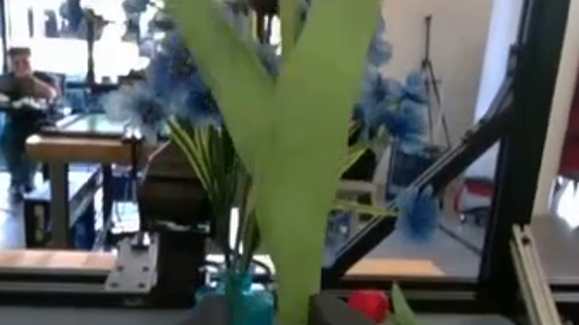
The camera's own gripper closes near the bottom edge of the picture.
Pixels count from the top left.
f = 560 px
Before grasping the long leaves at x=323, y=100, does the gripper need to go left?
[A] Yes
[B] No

B

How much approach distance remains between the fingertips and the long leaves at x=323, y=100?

0.7 in

